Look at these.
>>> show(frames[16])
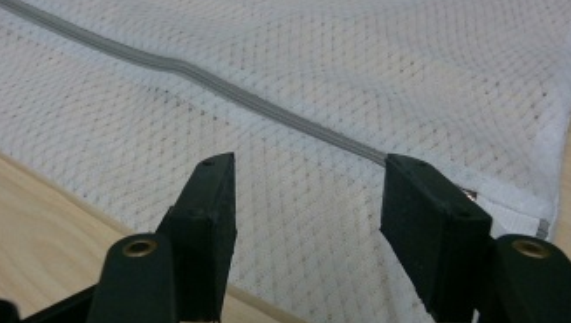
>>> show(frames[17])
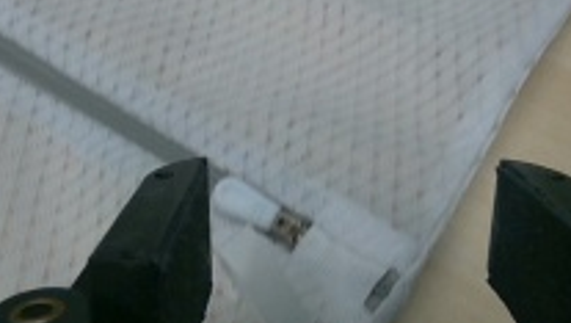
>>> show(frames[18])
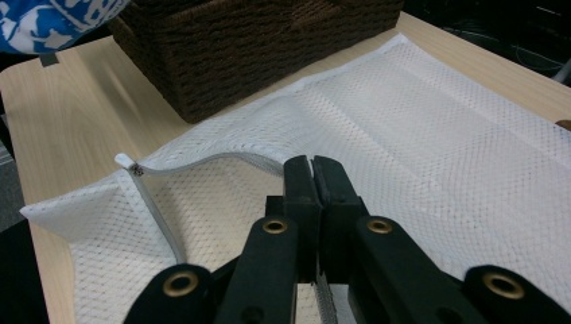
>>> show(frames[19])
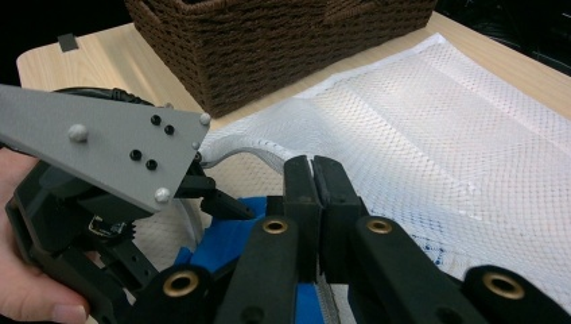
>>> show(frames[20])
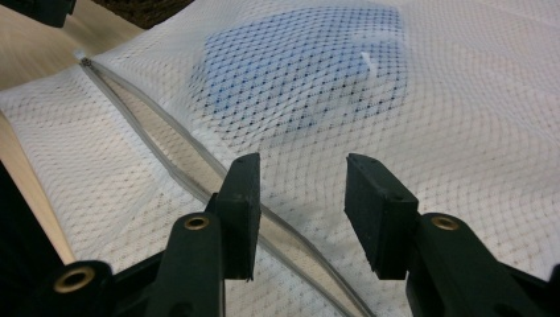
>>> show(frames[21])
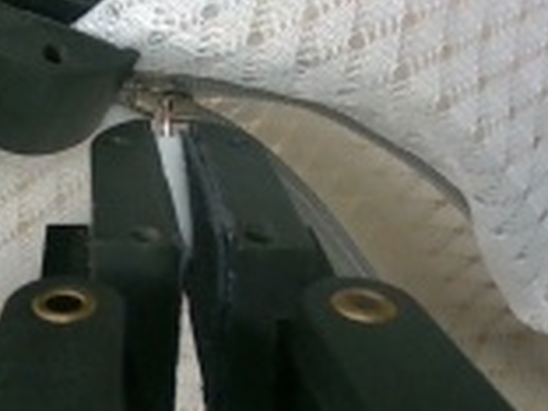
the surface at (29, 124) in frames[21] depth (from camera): 10 cm
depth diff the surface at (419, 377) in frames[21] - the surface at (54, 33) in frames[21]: -3 cm
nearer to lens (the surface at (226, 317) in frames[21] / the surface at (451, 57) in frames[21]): The surface at (226, 317) in frames[21]
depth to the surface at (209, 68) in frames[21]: 10 cm
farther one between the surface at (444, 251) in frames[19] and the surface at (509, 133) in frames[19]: The surface at (509, 133) in frames[19]
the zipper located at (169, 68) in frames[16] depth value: 21 cm
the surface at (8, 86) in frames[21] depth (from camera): 9 cm
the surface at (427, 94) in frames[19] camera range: 35 cm
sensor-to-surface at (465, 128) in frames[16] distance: 19 cm
